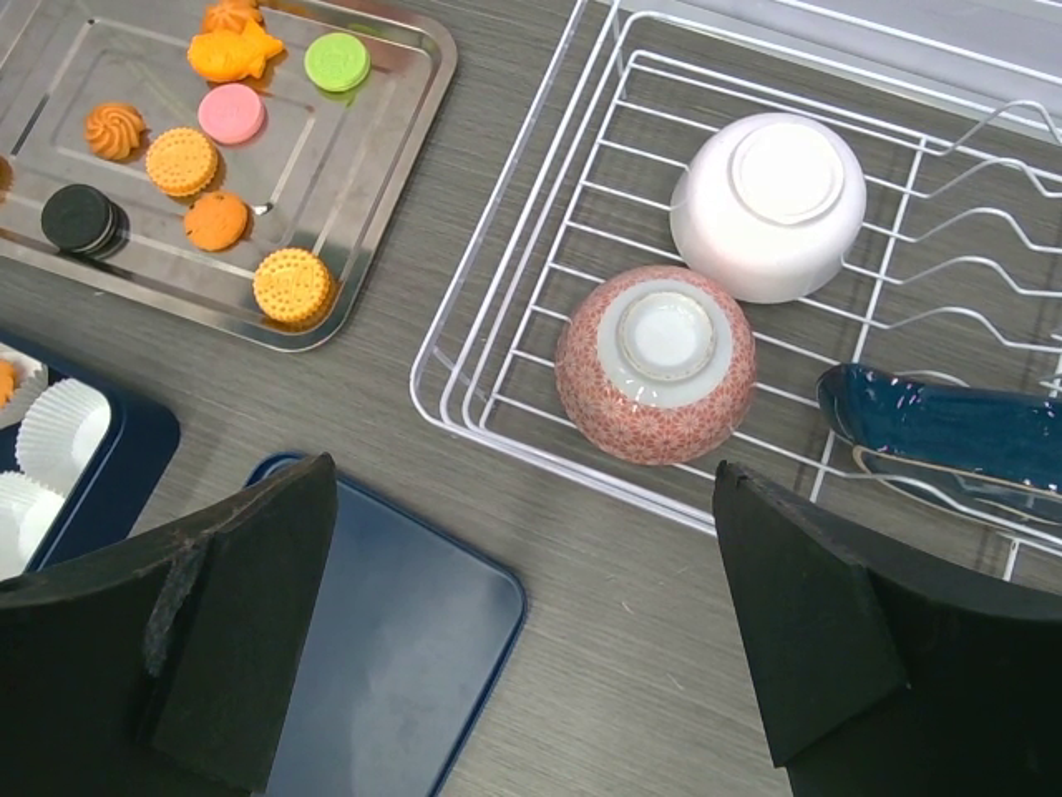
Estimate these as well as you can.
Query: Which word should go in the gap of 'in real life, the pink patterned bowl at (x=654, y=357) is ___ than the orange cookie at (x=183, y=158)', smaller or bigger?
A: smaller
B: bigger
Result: B: bigger
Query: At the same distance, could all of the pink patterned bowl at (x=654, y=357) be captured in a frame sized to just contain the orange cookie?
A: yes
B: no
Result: B: no
